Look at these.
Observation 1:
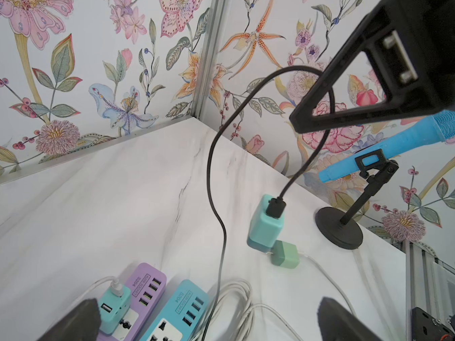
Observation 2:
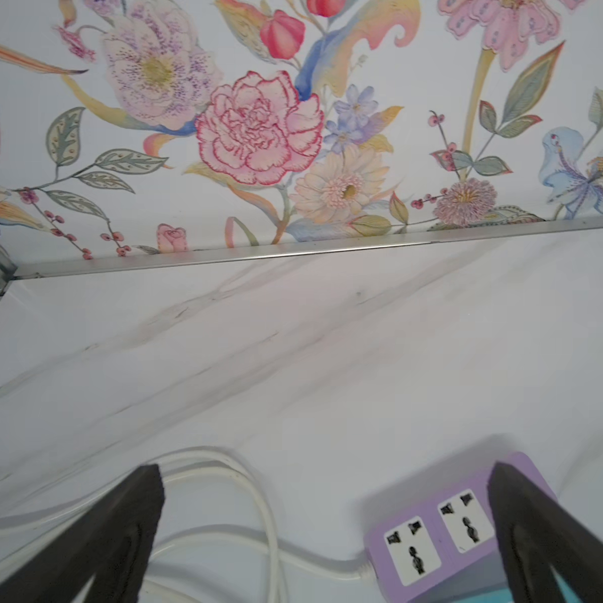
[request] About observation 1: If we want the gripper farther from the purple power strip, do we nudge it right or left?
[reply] Right.
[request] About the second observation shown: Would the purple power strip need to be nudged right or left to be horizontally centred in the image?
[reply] Left.
